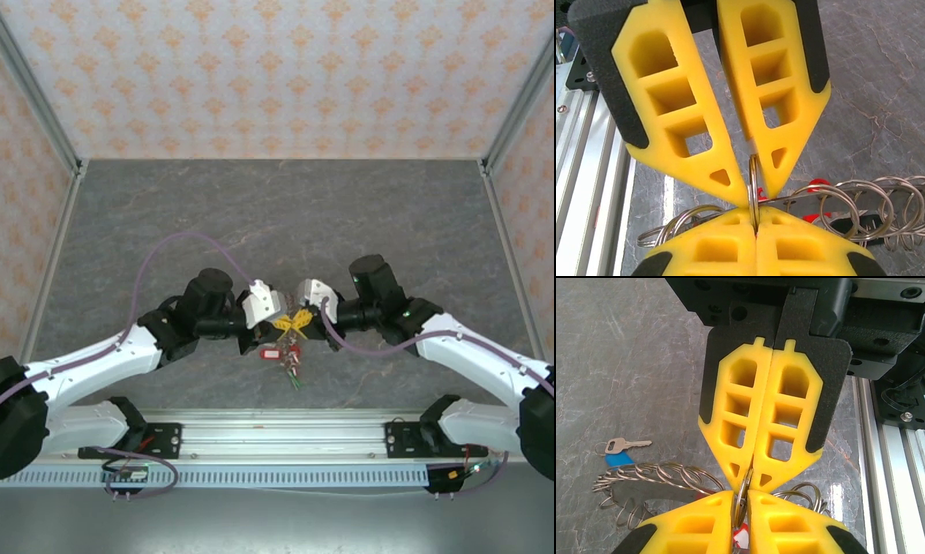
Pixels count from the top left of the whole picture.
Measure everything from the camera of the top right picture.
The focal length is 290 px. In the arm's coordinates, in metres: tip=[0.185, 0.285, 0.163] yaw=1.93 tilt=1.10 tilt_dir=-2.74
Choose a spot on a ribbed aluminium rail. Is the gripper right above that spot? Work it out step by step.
Ribbed aluminium rail: at (566, 160)
Spot straight below the gripper: (759, 221)
Offset right in the image ≈ -0.209 m
Offset up in the image ≈ 0.106 m
Image right, in the arm's axes = (cos(yaw), sin(yaw)) = (cos(1.93), sin(1.93)) = (-0.352, 0.936)
Image up, in the arm's axes = (-sin(yaw), cos(yaw)) = (-0.936, -0.352)
Move = offset right · image right + offset up · image up = -0.209 · (-0.352, 0.936) + 0.106 · (-0.936, -0.352) = (-0.026, -0.233) m
New position = tip + move = (0.185, 0.285) + (-0.026, -0.233) = (0.159, 0.052) m
Length of the move = √((-0.026)² + (-0.233)²) = 0.234 m
Lined up (within 0.02 m)? 0.234 ≥ 0.02, so no
